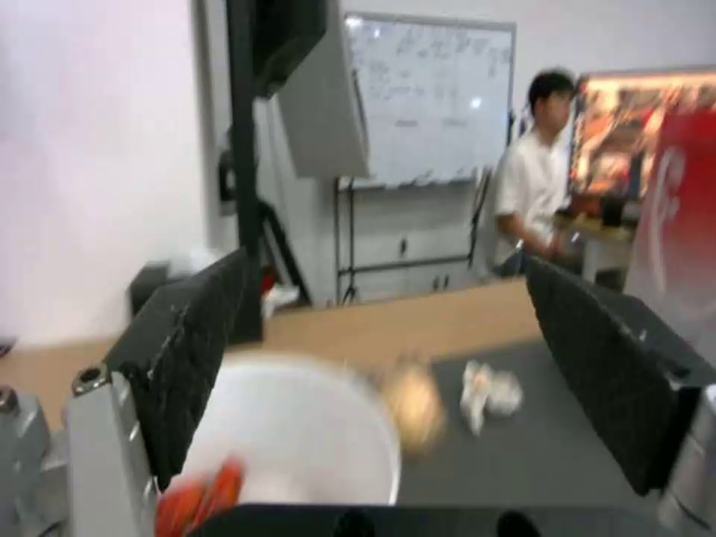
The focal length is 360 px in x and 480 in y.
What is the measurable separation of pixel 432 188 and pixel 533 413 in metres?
2.883

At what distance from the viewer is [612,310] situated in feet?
0.291

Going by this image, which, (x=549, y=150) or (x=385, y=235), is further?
(x=385, y=235)

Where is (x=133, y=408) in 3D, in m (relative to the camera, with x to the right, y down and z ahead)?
(-0.047, 0.022, 0.075)

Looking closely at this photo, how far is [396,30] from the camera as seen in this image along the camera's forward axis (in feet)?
9.016

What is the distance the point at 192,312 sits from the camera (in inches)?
3.64

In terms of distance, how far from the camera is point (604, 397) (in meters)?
0.088

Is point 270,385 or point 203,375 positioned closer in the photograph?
point 203,375

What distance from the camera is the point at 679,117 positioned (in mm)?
388

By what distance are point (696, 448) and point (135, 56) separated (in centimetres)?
77.5

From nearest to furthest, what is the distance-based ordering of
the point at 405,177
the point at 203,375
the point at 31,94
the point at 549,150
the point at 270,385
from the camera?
1. the point at 203,375
2. the point at 270,385
3. the point at 31,94
4. the point at 549,150
5. the point at 405,177

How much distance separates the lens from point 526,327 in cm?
65.7

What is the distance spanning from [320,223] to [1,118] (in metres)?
2.446

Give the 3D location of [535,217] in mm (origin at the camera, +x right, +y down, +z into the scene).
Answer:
(1001, -224, 2039)

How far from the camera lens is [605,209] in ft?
4.738

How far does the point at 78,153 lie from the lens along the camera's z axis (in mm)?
615

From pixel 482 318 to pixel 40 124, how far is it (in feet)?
2.675

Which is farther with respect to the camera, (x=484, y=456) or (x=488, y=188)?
(x=488, y=188)

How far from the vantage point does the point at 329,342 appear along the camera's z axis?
2.162 feet

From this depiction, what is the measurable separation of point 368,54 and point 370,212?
0.926 metres

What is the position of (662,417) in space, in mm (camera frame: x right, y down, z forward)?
(62, 22, 73)

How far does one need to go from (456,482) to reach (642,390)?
1.016 ft

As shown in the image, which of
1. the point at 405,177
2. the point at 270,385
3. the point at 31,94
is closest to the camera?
the point at 270,385
